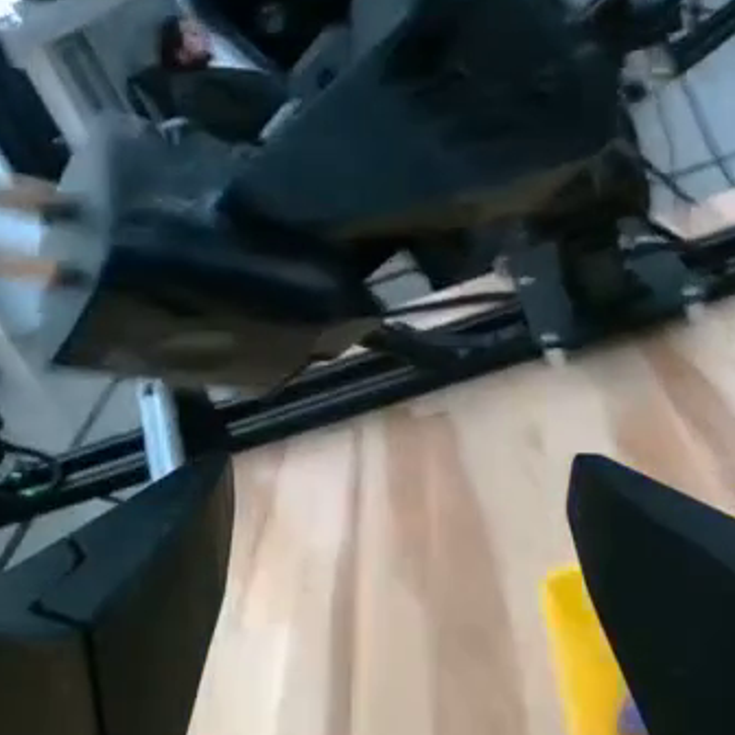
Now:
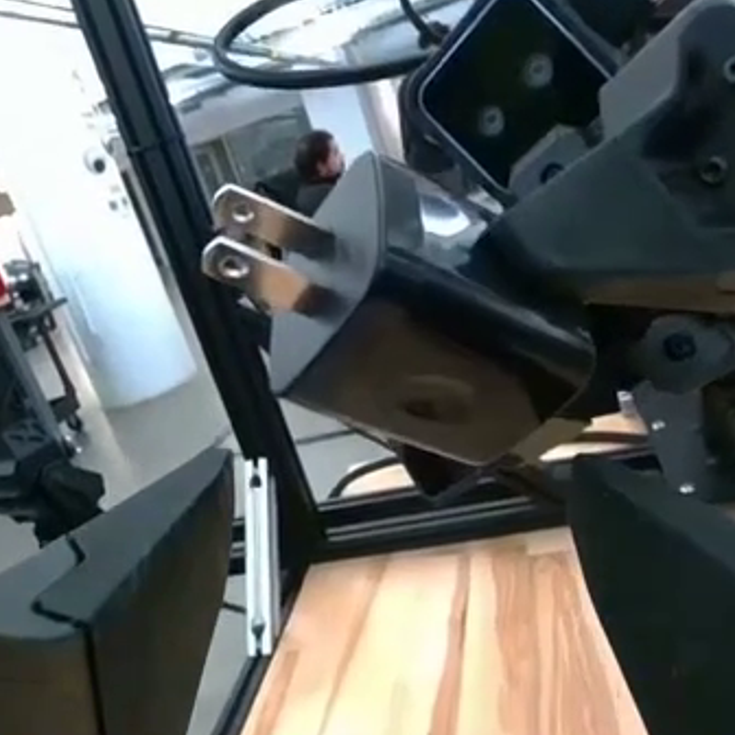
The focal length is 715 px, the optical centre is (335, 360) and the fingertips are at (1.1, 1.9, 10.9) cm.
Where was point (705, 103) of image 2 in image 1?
[445, 14]
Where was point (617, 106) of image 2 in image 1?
[366, 20]
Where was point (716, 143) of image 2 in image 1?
[457, 54]
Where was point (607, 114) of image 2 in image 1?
[358, 28]
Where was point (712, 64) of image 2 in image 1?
out of view
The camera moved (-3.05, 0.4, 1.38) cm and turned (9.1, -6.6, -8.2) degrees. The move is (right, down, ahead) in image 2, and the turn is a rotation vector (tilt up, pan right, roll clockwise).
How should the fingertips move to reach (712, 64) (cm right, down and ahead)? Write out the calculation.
In image 1: out of view, so can't triangulate
Depth by eye ≈ 13.2 cm
Right of the camera = (x − centre x) × depth ÷ focal length = (712 − 335) × 13.2 ÷ 715 = 7.0 cm
Down from the camera = (y − centre y) × depth ÷ focal length = (64 − 360) × 13.2 ÷ 715 = -5.5 cm
Offset = (right, down, depth) − fingertips = (7.0, -5.5, 13.2) − (1.1, 1.9, 10.9) = (5.9, -7.4, 2.3) cm
Between the fingers? no
